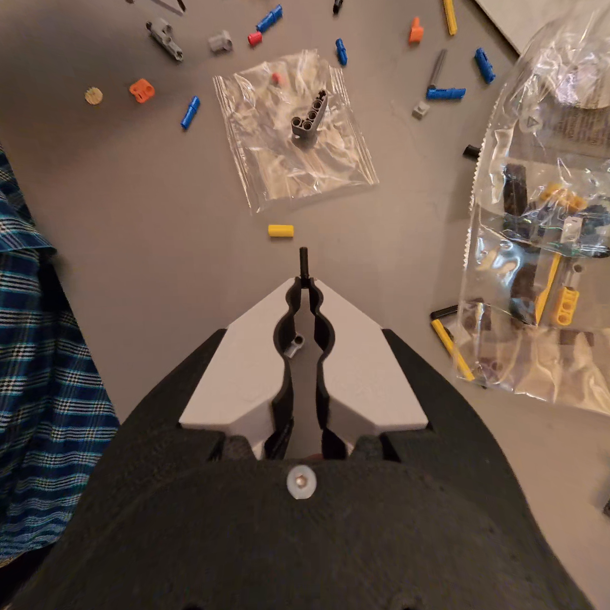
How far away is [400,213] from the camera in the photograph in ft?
0.56

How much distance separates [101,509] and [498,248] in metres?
0.21

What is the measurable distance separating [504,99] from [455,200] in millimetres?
63

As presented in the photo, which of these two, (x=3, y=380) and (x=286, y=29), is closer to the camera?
(x=3, y=380)

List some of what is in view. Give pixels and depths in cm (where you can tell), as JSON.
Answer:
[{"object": "plaid sleeve", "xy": [33, 363], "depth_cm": 17.6}, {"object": "flat clear bag", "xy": [292, 132]}, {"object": "dark grey L-shaped beam", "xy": [309, 119], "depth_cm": 17.2}, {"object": "thin black pin", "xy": [303, 264], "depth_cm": 14.9}]

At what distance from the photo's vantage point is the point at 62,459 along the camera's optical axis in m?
0.20

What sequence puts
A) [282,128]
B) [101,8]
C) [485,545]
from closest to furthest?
[485,545], [282,128], [101,8]

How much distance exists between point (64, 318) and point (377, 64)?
30.3 centimetres

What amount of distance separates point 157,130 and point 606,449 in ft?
1.16

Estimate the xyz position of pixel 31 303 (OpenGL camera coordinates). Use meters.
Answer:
(-0.182, 0.001, -0.170)

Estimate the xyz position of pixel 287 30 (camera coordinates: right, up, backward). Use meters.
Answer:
(-0.014, 0.208, -0.194)

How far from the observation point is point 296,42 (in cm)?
19.2

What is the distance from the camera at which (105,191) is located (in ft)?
0.62

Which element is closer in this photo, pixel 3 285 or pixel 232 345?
pixel 232 345

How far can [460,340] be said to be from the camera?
6.04 inches

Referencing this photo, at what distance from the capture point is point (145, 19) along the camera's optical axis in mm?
205

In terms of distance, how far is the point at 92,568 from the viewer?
39mm

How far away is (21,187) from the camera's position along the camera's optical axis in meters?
0.19
